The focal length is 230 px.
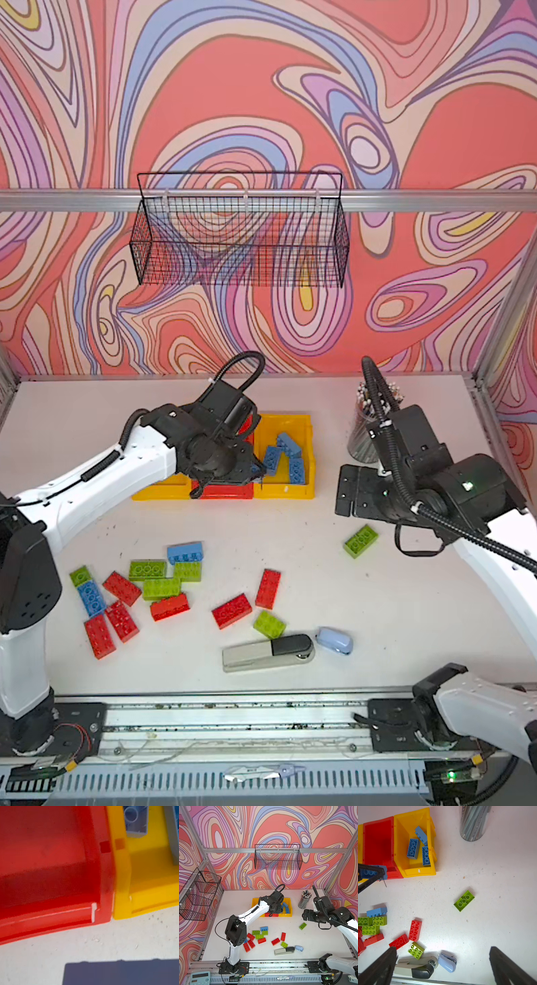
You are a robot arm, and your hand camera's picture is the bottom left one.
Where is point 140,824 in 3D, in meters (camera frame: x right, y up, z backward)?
(0.047, 0.061, -0.209)

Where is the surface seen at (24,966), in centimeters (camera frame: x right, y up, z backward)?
(-6.0, -6.2, -23.3)

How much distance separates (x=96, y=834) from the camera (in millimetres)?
150

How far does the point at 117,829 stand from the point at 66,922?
0.087m

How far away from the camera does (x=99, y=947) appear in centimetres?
23.8

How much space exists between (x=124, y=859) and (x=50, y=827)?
0.098 m

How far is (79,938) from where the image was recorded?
235mm

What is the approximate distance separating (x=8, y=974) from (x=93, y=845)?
146 millimetres

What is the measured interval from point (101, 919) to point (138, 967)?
10.7 cm

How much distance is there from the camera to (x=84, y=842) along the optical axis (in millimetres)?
213

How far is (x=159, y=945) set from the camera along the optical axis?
0.244m

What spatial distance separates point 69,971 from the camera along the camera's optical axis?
0.092 meters

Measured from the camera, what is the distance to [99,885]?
6.42 inches

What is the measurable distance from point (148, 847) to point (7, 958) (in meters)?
0.169

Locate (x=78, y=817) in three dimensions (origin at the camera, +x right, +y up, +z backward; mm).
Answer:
(-9, 70, -220)

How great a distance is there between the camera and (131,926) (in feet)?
0.784

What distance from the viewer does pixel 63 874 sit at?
0.225 meters

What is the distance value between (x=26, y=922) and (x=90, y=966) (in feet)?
0.355
